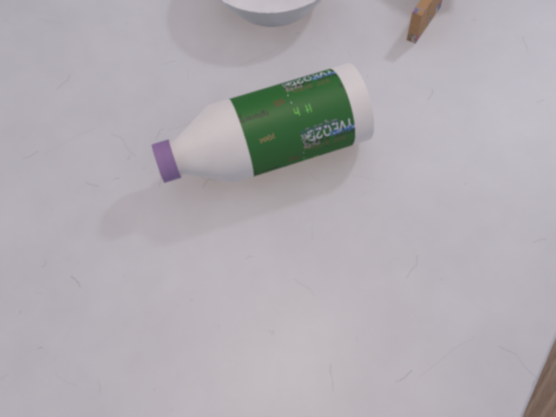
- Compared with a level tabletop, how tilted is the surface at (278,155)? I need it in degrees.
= 76
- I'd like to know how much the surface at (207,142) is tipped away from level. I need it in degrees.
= 38
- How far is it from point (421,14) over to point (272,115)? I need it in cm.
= 17.5
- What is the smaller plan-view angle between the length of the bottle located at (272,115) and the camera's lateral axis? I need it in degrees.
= 19
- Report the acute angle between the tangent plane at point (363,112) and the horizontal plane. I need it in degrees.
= 51
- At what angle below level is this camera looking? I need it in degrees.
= 62
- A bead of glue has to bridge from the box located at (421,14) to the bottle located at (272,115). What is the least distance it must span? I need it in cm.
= 8.8
